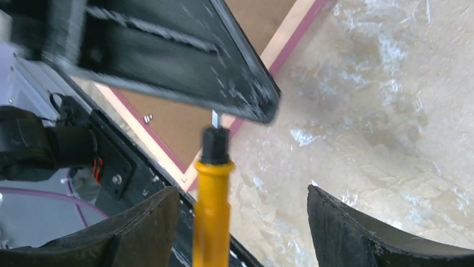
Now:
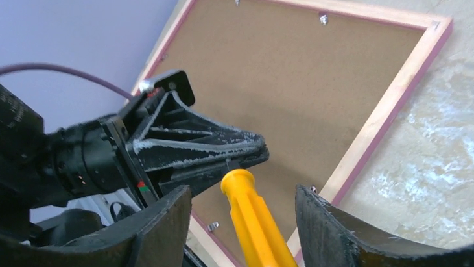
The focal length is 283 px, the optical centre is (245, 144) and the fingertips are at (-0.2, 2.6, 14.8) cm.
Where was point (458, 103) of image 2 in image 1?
out of view
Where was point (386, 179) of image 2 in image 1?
[304, 76]
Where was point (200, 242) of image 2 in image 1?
[136, 134]
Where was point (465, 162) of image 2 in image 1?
[375, 62]
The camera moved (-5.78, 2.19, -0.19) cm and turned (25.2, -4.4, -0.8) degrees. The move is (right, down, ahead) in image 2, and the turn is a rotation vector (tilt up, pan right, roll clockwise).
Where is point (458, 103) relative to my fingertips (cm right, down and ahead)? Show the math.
Match in image 1: out of view, so can't triangulate
Estimated depth: about 24.8 cm
Right of the camera: about 19.0 cm
Down from the camera: about -3.6 cm
From the fingertips = (right, down, depth) - fingertips = (19.0, -3.6, 24.8) - (-0.2, 2.6, 14.8) = (19.2, -6.2, 10.0) cm
Between the fingers? no
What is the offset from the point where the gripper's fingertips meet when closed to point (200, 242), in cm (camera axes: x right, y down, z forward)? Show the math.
Match in image 1: (136, 134)
Lens distortion: small
Without the rotation = (136, 134) rotated by (-25.2, 4.4, 0.8) degrees = (152, 262)
Disparity in x = 152 - 200 = -48 px
Pixels from centre = 152 - 245 = -93 px
Depth = (focal length * move right - pixels from centre * move ahead) / disparity = (283 * (-5.78) - (-93) * (-0.19)) / (-48) = (-1635.74 - 17.67) / (-48) = -1653.41 / (-48) = 34.4 cm
Right of the camera: about -5.6 cm
Down from the camera: about 12.0 cm
From the fingertips = (right, down, depth) - fingertips = (-5.6, 12.0, 34.4) - (-0.2, 2.6, 14.8) = (-5.4, 9.4, 19.6) cm
Between the fingers? no
